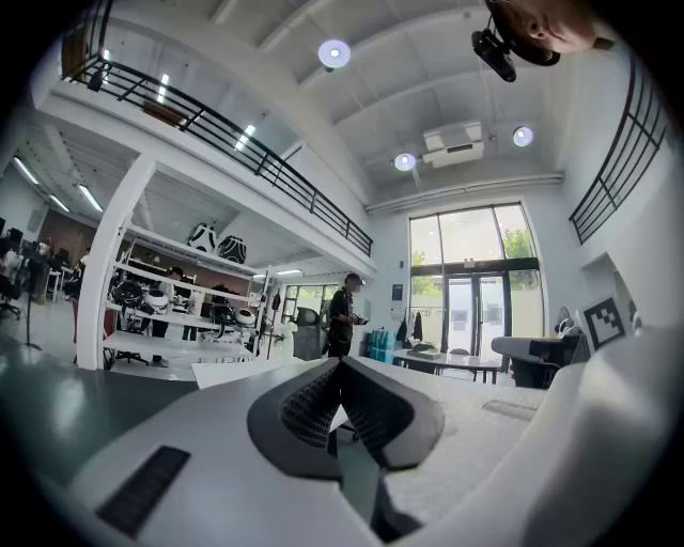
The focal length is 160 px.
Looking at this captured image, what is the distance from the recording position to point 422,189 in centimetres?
425.3

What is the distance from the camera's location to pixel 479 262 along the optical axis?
3454 mm

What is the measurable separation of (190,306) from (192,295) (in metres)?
0.18

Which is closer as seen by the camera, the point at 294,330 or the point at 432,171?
the point at 294,330

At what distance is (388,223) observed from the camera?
505.8 centimetres

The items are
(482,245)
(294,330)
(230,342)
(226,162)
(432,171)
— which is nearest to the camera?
(294,330)

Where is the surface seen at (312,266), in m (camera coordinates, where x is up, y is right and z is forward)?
(0.265, -0.884, 5.113)

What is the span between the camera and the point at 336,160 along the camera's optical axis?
389.3 centimetres

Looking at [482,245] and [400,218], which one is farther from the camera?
[400,218]

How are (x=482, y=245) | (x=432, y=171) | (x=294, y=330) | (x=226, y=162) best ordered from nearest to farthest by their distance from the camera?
(x=294, y=330), (x=226, y=162), (x=482, y=245), (x=432, y=171)

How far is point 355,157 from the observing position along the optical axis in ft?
14.74

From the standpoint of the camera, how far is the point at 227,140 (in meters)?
1.75

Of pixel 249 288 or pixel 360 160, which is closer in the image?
pixel 249 288

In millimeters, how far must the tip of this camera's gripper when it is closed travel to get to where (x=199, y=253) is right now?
2239

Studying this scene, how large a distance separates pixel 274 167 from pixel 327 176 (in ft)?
6.04

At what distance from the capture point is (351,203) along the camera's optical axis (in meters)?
4.67

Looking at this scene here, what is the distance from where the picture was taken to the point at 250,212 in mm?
2052

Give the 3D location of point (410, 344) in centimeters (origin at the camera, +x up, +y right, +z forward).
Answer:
(-175.5, 177.4, 369.2)

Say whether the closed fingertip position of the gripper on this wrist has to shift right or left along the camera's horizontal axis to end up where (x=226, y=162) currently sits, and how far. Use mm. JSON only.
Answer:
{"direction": "left", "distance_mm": 1466}

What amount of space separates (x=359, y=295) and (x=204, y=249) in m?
4.07

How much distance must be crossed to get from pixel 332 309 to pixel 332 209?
2.81m

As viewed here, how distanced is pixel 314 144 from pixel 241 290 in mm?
5993

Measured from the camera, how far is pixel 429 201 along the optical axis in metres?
4.20

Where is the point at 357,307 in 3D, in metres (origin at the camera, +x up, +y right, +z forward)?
(-0.916, 0.487, 4.496)

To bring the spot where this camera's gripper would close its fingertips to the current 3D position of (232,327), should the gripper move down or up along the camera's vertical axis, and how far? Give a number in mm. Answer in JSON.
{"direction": "down", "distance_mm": 623}

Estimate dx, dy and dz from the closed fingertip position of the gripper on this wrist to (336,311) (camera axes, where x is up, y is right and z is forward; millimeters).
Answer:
(-411, -60, 1902)

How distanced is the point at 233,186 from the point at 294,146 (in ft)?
10.33
